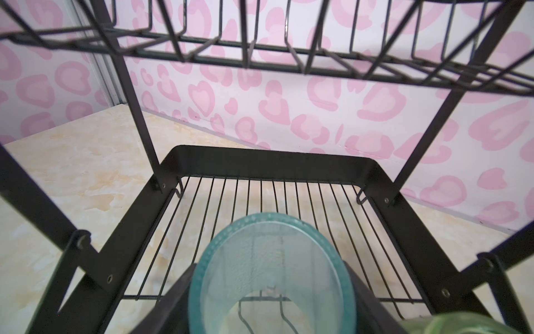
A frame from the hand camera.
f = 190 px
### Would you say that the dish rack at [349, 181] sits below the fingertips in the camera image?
No.

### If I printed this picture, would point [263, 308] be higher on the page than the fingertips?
No.

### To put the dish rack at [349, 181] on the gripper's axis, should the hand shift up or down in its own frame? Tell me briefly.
It's down in the gripper's frame.

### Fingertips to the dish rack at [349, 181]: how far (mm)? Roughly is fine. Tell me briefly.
It measures 233 millimetres.

